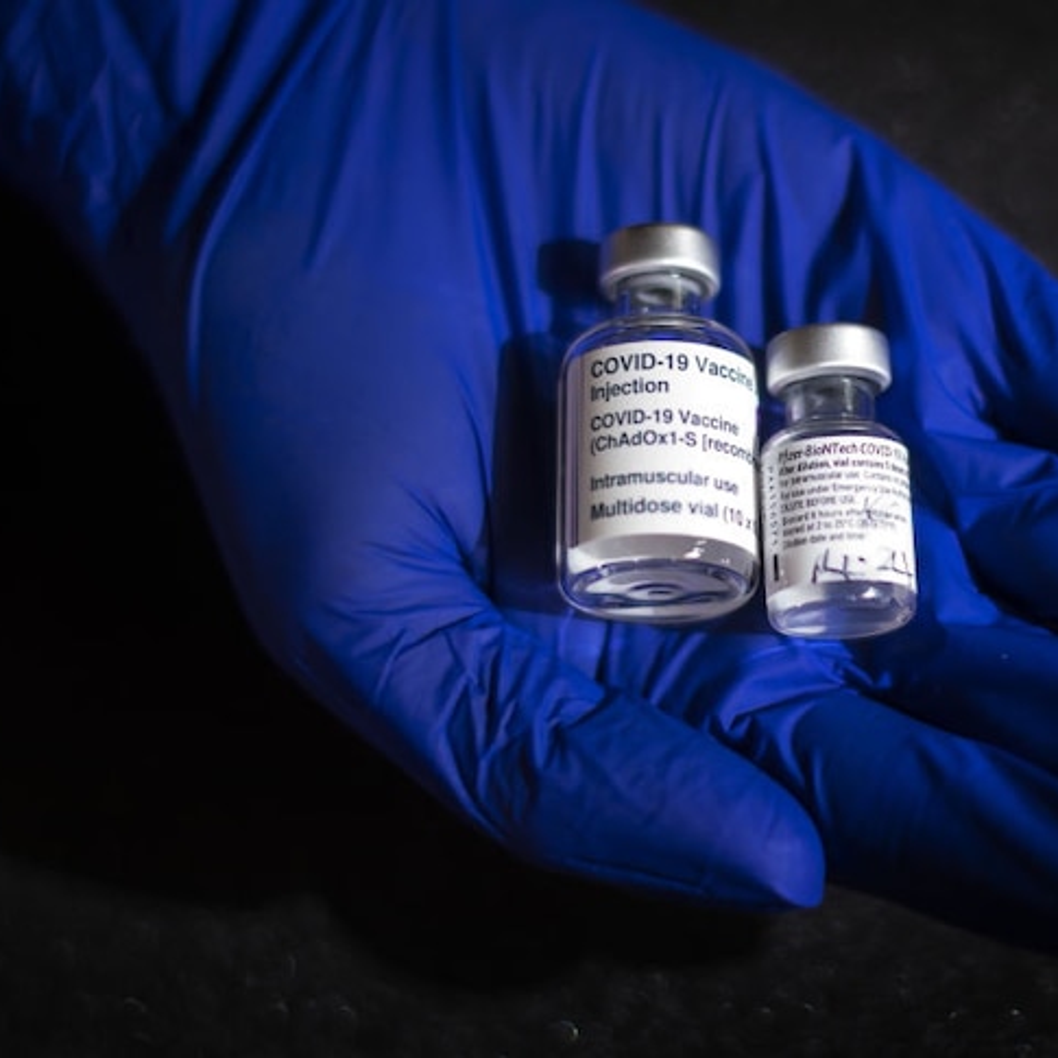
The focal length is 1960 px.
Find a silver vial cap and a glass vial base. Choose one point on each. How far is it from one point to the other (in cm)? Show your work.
Silver vial cap: at (827, 354), depth ≈ 22.0 cm
Glass vial base: at (659, 579), depth ≈ 21.2 cm
Gap in the image plane ≈ 3.1 cm
Depth gap = 22.0 - 21.2 = 0.8 cm
Straight-line distance = √(gap in the image plane² + depth gap²) = √(3.1² + 0.8²) = 3.2 cm
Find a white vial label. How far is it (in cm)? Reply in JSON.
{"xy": [662, 443], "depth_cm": 20.5}
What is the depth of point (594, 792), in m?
0.195
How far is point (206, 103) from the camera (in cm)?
23.5
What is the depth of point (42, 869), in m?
0.229
